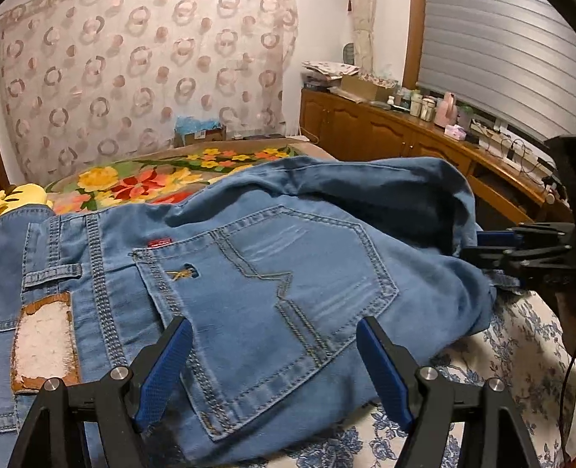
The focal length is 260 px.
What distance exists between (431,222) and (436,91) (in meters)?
1.709

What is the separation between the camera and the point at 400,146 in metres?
1.311

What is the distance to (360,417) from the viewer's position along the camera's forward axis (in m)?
0.127

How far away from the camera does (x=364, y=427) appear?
0.399ft

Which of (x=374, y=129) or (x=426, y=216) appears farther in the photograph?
(x=374, y=129)

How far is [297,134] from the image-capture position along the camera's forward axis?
205.5cm

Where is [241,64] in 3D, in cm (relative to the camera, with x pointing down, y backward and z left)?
(-120.4, -155.0, 30.4)

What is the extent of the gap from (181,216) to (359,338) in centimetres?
16.8

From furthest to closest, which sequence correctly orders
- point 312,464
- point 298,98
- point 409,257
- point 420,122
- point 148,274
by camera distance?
point 298,98 → point 420,122 → point 409,257 → point 148,274 → point 312,464

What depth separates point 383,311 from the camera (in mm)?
144

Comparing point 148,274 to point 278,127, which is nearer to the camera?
point 148,274

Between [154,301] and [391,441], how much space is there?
168 mm

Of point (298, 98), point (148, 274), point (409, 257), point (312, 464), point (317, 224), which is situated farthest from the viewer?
point (298, 98)

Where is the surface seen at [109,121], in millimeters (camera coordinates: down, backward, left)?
(-779, -1324, 1154)

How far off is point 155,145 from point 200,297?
1.812m

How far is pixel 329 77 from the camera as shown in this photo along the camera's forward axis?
1.585 metres

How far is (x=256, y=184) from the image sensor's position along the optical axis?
234mm

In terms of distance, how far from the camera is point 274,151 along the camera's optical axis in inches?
47.83

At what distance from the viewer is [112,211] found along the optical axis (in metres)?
0.180

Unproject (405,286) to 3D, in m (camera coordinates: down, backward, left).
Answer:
(0.033, -0.159, -0.078)

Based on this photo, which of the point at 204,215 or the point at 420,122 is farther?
the point at 420,122

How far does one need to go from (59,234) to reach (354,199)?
0.831 ft

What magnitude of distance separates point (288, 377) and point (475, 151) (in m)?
1.363
